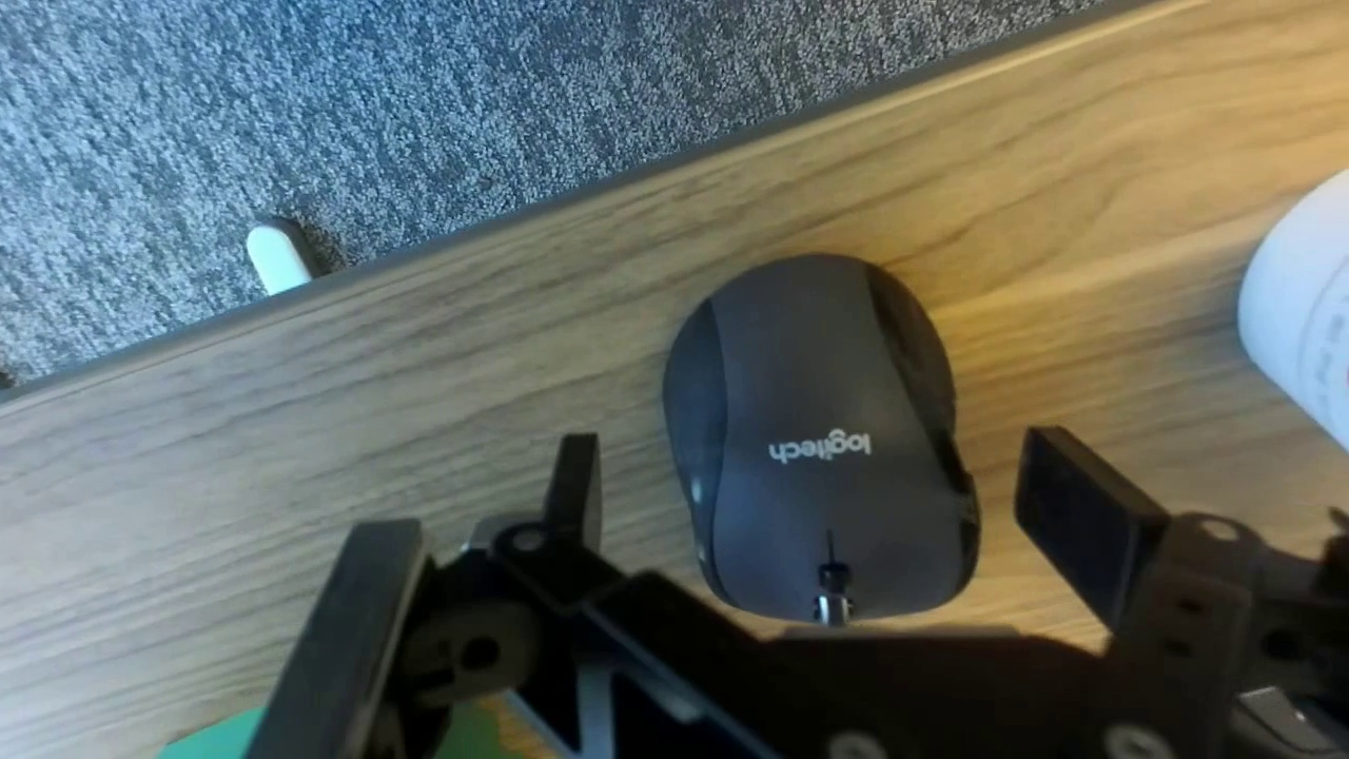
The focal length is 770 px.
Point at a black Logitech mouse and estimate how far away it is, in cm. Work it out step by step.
Location: (826, 483)
Edge pixels: (677, 469), (955, 414)
Apparent size = √((955 − 677)² + (469 − 414)²) = 283 px
Actual size ≈ 6.2 cm
Depth = focal length × actual size ÷ apparent size = 770 × 6.2 ÷ 283 = 16.9 cm
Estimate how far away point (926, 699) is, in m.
0.085
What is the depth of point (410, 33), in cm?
86.3
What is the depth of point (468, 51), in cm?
87.0
